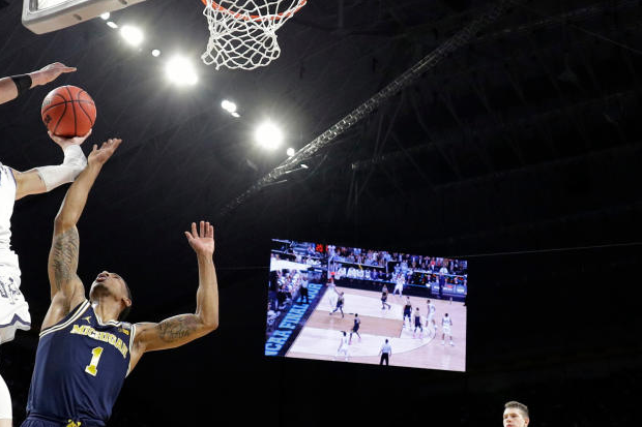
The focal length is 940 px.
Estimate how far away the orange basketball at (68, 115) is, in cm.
467.2
